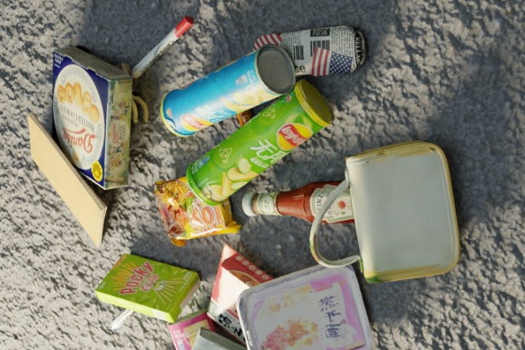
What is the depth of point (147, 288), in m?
1.271
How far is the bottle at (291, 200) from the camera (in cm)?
110.1
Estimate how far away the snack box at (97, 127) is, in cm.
127.9
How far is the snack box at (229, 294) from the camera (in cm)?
118.9
